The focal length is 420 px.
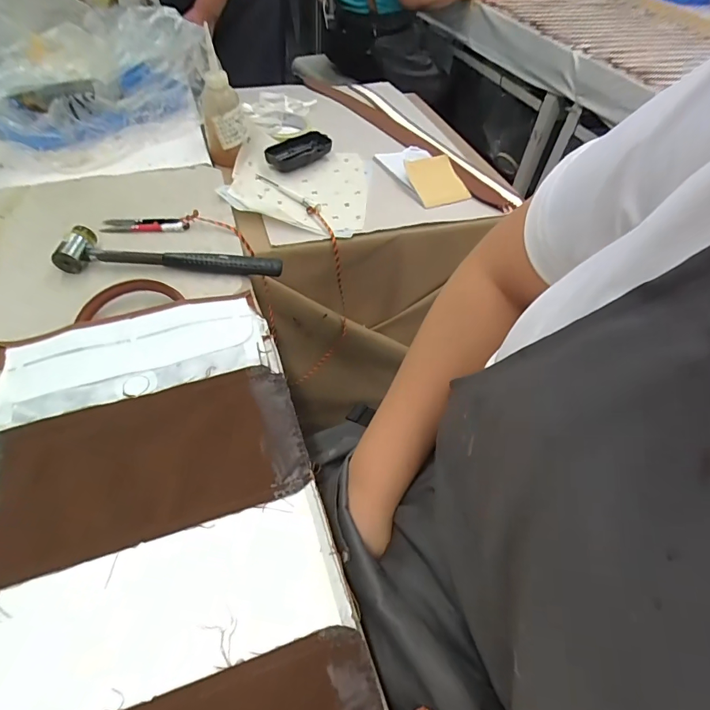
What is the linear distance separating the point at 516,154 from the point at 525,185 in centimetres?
13.4

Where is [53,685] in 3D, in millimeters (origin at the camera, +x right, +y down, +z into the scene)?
(-176, 193, 246)

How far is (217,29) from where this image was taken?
1.040 m

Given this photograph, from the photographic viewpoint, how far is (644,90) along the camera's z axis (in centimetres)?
101.6

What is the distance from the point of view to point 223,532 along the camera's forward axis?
0.985 feet

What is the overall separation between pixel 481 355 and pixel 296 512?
0.596 ft

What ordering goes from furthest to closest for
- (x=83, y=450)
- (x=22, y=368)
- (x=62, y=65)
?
1. (x=62, y=65)
2. (x=22, y=368)
3. (x=83, y=450)

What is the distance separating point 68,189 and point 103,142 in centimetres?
9.8

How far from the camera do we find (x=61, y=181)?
0.582m

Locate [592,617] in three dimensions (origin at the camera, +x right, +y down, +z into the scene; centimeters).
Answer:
(7.9, 8.8, 14.1)

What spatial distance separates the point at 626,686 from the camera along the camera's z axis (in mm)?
130

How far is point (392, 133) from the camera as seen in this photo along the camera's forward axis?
769mm

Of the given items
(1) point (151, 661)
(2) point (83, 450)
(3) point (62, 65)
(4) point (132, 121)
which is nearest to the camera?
(1) point (151, 661)

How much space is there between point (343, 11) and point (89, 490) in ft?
6.045

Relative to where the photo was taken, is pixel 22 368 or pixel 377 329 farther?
pixel 377 329

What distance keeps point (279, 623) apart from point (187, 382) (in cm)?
20.6

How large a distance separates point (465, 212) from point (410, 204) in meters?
0.082

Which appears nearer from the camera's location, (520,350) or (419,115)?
(520,350)

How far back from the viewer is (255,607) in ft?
0.894

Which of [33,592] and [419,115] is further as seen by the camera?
[419,115]

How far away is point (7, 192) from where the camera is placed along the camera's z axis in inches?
22.02

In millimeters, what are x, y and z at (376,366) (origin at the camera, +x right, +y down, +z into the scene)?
(41, 22, 792)

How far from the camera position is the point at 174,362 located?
1.272 feet
